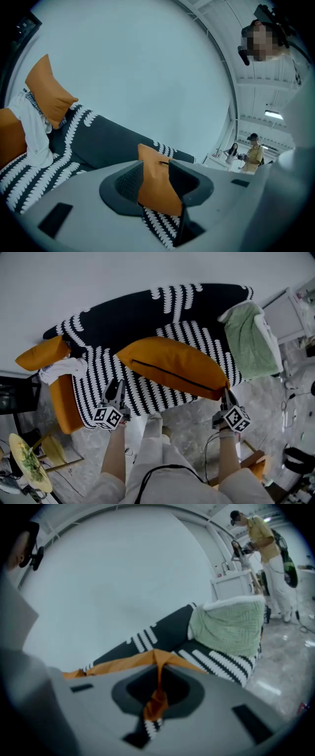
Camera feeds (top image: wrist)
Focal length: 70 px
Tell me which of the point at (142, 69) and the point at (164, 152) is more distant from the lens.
point at (164, 152)
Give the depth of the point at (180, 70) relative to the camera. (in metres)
0.616
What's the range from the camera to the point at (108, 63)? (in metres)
0.358
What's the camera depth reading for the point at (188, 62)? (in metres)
0.645
